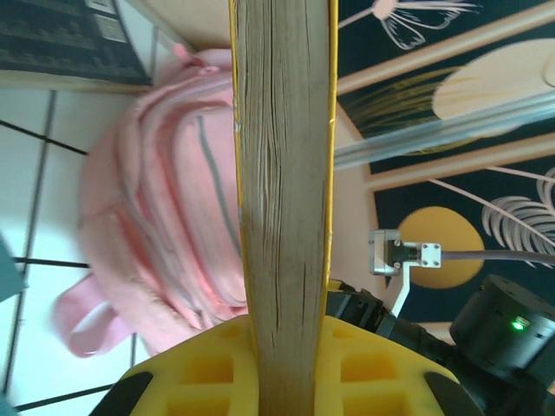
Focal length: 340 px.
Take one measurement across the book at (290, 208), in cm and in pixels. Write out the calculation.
Real span ≈ 1.8 cm
Opposite edges: (239, 208), (330, 208)
Span in the image = 330 - 239 = 91 px
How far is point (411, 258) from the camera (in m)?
0.284
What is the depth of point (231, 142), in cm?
39.8
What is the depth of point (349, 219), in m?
0.845
